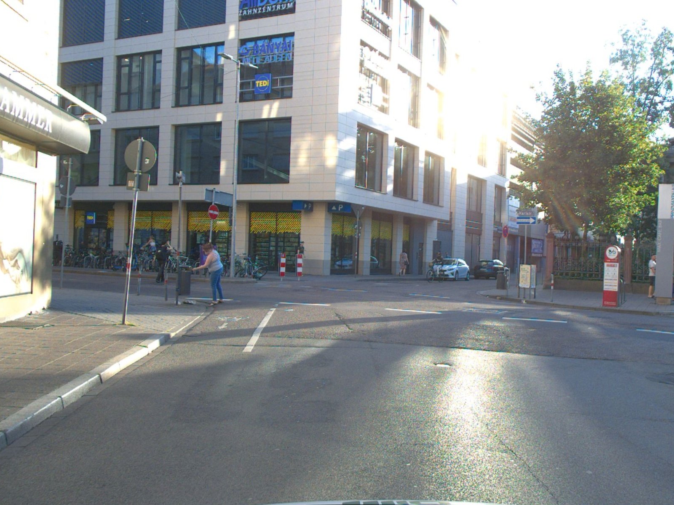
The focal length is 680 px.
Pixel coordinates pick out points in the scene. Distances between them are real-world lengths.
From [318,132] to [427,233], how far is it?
54.4 ft

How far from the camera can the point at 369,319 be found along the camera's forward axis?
14.6 m

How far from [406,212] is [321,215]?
8.87m

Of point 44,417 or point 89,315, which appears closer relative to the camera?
point 44,417

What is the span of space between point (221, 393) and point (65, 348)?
3.31 meters

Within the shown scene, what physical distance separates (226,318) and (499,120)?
192ft

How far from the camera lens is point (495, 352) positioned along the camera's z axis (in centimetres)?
1091

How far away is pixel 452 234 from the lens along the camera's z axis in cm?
5476

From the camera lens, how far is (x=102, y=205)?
45586mm

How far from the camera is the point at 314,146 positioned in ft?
117

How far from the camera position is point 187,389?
7536 mm

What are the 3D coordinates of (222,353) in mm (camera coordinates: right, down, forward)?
(-1691, 1425, 10112)

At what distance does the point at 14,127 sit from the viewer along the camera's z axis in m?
10.9

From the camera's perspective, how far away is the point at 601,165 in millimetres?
29796

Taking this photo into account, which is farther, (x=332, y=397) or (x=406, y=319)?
(x=406, y=319)

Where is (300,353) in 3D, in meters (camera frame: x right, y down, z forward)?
(-0.53, 1.43, 10.08)

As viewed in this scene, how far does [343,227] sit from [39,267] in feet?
89.1

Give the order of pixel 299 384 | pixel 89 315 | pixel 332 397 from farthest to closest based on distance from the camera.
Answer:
1. pixel 89 315
2. pixel 299 384
3. pixel 332 397

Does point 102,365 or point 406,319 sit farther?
point 406,319

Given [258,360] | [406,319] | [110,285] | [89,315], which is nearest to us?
[258,360]

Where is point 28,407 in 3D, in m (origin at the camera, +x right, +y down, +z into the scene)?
(-2.82, 1.35, 6.33)

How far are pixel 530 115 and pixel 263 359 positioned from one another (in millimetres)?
27608

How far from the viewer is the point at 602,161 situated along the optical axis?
1176 inches
